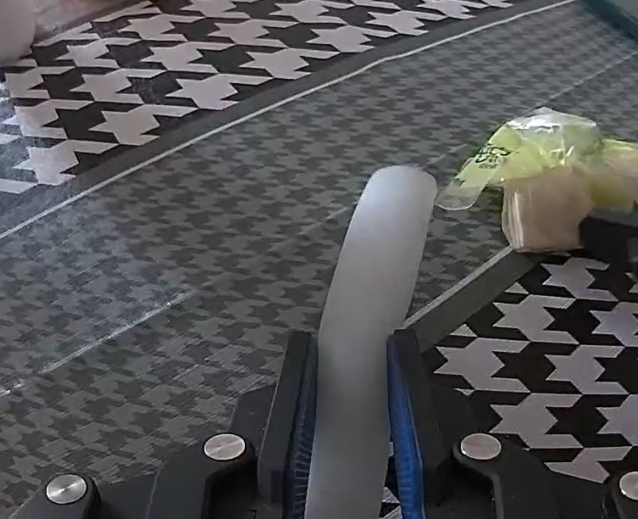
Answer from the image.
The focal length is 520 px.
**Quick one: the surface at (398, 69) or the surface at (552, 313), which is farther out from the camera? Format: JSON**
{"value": "surface at (398, 69)"}

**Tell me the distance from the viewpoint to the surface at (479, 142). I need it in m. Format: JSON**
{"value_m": 0.189}

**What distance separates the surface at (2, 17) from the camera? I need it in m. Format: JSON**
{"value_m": 0.202}

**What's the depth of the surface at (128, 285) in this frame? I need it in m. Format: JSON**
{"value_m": 0.151}

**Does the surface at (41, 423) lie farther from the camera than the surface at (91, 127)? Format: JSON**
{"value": false}

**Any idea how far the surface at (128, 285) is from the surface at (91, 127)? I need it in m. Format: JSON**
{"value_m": 0.079}

